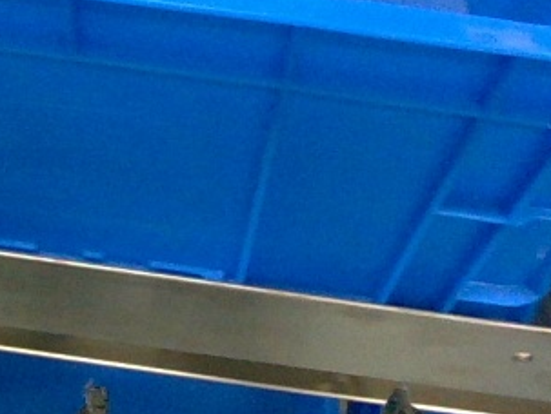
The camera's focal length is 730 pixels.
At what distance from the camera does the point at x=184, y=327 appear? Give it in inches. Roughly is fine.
14 inches
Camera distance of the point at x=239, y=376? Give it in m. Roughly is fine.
0.38 metres
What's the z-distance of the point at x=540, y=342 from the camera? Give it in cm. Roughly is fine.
35 centimetres
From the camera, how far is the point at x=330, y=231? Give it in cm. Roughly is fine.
30 centimetres
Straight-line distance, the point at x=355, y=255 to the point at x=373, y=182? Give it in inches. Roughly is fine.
2 inches
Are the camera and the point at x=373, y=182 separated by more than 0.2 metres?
Yes
